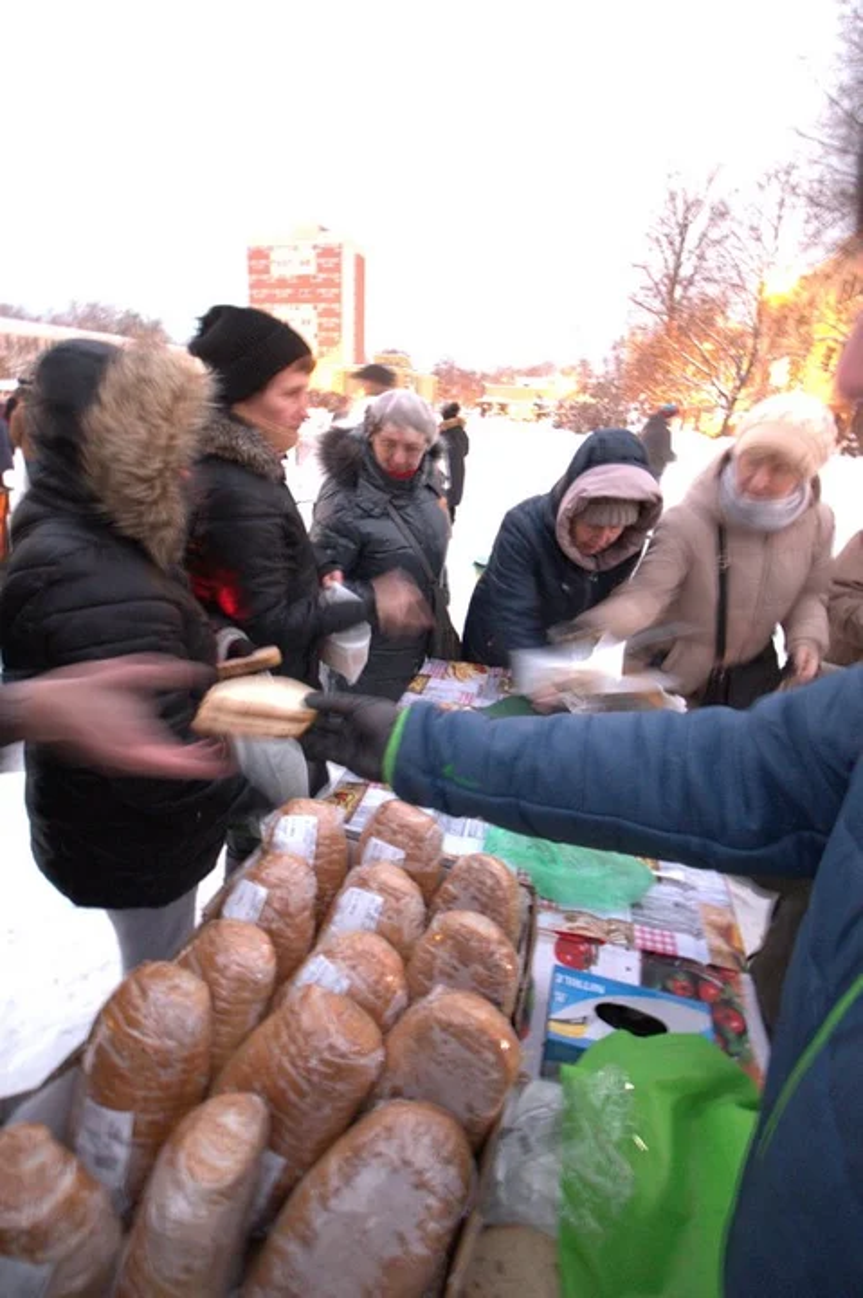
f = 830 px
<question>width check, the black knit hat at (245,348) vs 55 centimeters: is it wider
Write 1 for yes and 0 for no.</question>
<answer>0</answer>
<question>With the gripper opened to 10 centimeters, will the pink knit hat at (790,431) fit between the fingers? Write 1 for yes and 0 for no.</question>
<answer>0</answer>
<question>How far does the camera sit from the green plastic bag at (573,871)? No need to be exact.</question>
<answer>139 centimeters</answer>
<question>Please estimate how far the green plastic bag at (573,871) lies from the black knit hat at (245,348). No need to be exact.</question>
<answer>113 centimeters</answer>
